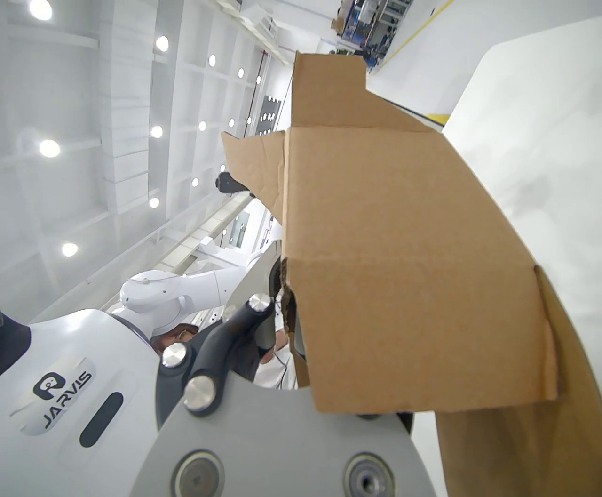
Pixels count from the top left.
The camera sees the spot at (144,223) at a depth of 4.79 m.
Of the two, the spot at (498,187) and the spot at (58,195), the farther is the spot at (58,195).
The camera is separated from the spot at (84,225) by 3.71 m.
Along the optical axis, the spot at (74,293) is offset behind the spot at (470,48) by 2.10 m.
In camera coordinates, the spot at (104,104) has a depth of 3.47 m.
The distance separating the spot at (74,293) and the spot at (104,104) is roughly 3.28 m.
